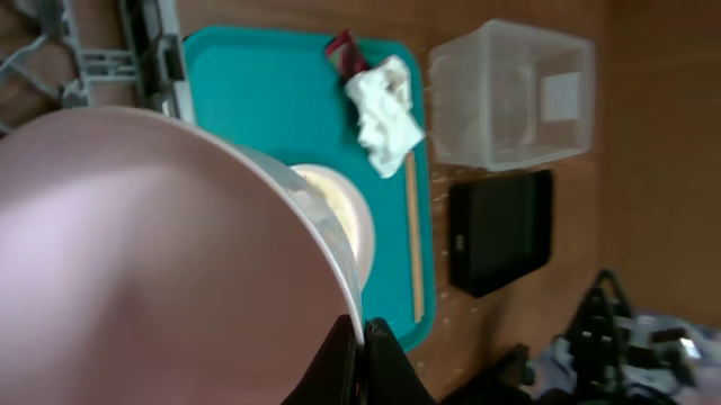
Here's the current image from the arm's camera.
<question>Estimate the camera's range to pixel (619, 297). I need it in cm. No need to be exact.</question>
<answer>Around 53 cm.</answer>
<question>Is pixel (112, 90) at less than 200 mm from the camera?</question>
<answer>nope</answer>
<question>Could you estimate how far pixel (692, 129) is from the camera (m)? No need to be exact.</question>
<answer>The depth is 0.82 m.</answer>
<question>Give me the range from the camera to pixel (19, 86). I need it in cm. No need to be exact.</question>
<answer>The camera is 25 cm from pixel (19, 86).</answer>
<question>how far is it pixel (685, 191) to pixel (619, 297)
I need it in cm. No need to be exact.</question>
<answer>Straight line: 53 cm.</answer>
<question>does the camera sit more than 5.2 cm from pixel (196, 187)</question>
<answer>yep</answer>
